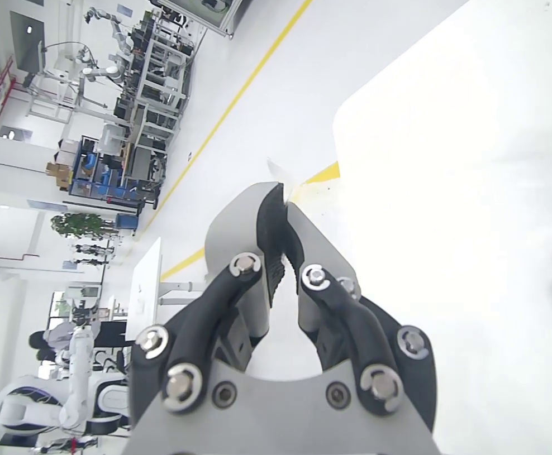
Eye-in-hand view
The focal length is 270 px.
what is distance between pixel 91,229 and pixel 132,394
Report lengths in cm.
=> 710 cm.
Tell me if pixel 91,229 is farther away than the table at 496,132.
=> Yes.
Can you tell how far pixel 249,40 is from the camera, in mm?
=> 2543 mm.
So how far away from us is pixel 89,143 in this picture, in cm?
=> 536 cm.
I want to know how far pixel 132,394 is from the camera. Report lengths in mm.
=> 67 mm.
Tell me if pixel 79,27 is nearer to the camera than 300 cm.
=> No.
